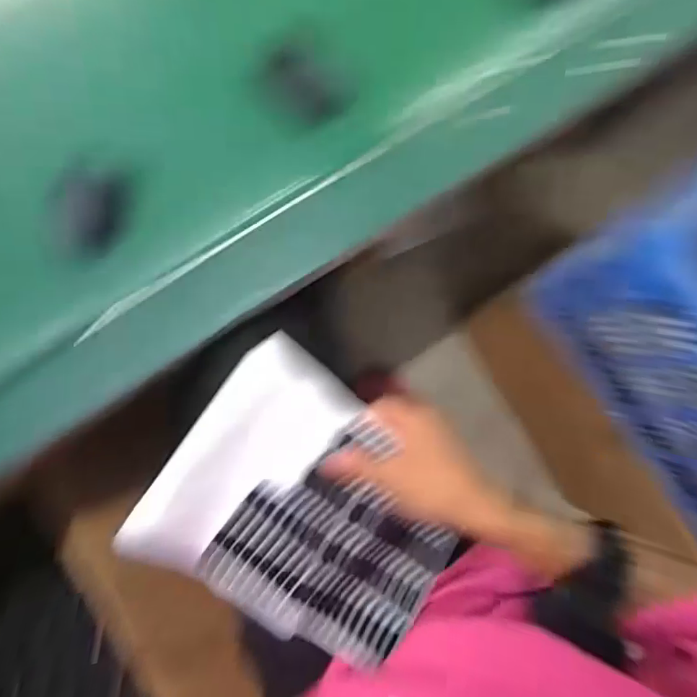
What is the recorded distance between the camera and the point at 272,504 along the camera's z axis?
412mm

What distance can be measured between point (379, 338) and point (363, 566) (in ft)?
2.662

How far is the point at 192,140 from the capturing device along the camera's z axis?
0.664m

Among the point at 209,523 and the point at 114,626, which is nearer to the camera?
the point at 209,523

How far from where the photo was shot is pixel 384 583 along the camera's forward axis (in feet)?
1.483

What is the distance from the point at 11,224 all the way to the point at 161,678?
0.614 metres

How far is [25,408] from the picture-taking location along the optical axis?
54.4 centimetres

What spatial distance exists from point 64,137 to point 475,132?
20.83 inches

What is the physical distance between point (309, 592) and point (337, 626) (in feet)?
0.139

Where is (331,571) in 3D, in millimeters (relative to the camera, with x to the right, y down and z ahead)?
(-14, 188, 432)

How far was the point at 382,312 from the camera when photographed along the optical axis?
3.991ft

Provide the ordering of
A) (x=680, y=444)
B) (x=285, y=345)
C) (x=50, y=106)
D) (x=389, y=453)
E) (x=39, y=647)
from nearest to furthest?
(x=285, y=345) < (x=389, y=453) < (x=50, y=106) < (x=680, y=444) < (x=39, y=647)

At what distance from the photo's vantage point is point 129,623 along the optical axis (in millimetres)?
697

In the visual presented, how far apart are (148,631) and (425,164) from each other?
777 millimetres

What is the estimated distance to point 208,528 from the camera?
400 mm

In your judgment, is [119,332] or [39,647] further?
[39,647]

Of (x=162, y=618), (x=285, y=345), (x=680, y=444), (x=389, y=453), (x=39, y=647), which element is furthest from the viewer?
(x=39, y=647)

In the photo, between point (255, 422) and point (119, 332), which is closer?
point (255, 422)

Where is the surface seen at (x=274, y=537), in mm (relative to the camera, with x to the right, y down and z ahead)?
(-60, 152, 415)

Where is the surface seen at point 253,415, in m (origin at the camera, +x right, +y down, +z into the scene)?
(-0.073, 0.051, 0.396)

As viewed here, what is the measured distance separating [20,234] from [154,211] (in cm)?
17.7

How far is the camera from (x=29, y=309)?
52.6 cm
